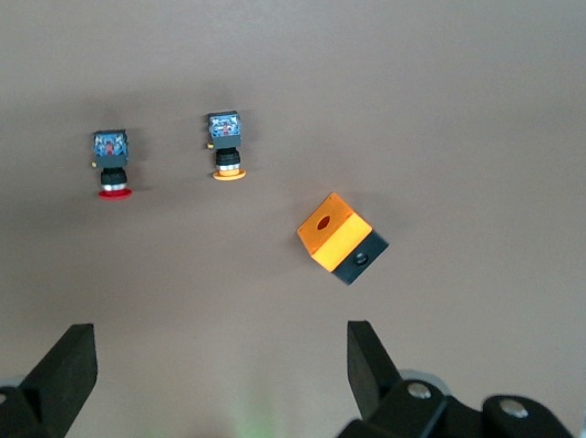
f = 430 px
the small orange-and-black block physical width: 9.3 cm
